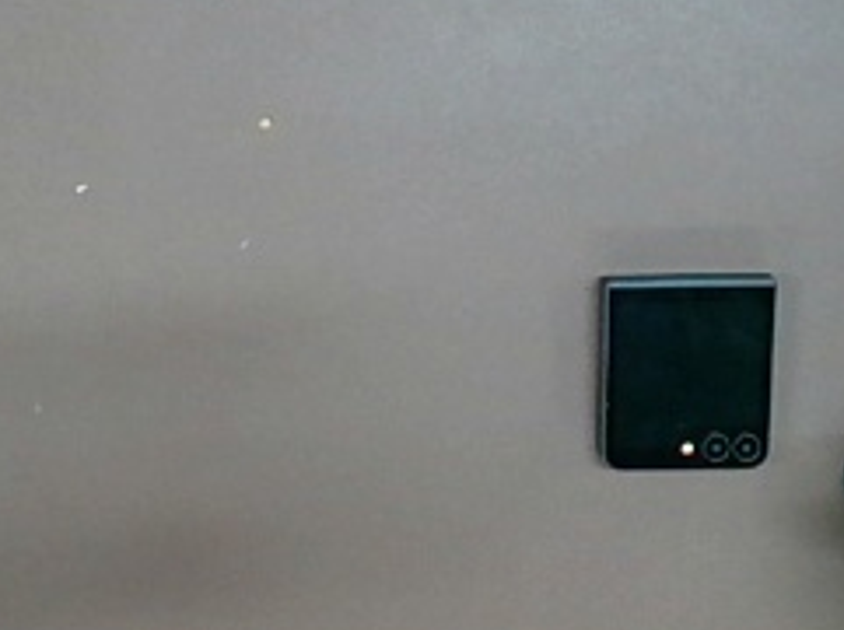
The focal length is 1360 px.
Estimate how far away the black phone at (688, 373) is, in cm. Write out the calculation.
True size ≈ 8.3 cm
Endpoints: (688, 274), (688, 467)
Apparent size = 467 − 274 = 193 px
Depth = focal length × true size ÷ apparent size = 1360 × 8.3 ÷ 193 = 58.5 cm
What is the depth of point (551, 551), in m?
0.605
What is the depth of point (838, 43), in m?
0.558
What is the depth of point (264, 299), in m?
0.585
